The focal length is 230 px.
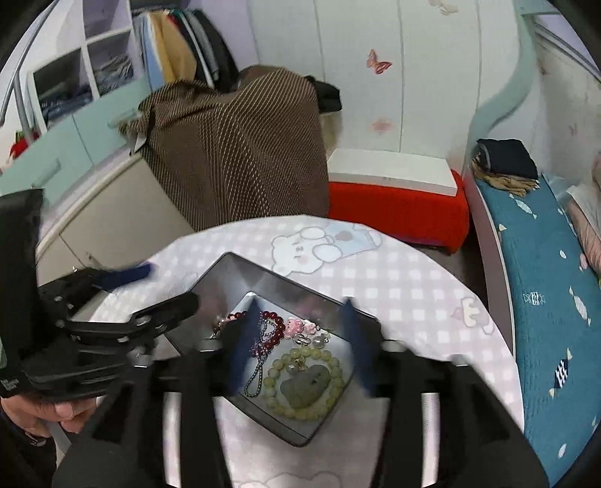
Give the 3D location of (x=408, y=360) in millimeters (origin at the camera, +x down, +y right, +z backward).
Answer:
(39, 37, -66)

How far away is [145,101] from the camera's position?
62.7 centimetres

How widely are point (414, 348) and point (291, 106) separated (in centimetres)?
73.7

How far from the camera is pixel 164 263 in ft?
0.994

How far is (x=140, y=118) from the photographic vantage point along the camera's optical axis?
1.965 ft

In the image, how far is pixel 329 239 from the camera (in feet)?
0.930

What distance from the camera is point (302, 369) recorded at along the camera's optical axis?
176mm

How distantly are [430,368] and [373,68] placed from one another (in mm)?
1207

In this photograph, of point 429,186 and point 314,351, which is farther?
point 429,186

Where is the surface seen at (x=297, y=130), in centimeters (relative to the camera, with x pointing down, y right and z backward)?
(-38.2, -1.0, -71.5)

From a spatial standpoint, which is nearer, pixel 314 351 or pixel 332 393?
pixel 332 393

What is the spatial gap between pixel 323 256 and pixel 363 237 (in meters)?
0.055

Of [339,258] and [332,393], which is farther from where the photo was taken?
[339,258]

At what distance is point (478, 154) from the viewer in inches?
30.44

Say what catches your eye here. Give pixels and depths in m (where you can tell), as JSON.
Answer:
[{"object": "blue sheet", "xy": [545, 270]}, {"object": "silver chain", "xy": [259, 360]}, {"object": "brown dotted cover", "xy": [240, 150], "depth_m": 0.546}, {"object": "jade pendant", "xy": [306, 383], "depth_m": 0.166}, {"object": "silver metal tin", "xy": [225, 270], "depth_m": 0.199}, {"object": "dark red bead bracelet", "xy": [276, 327]}]

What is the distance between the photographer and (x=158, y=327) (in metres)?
0.111

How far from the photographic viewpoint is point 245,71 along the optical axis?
2.953 ft

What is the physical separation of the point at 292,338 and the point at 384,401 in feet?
0.333
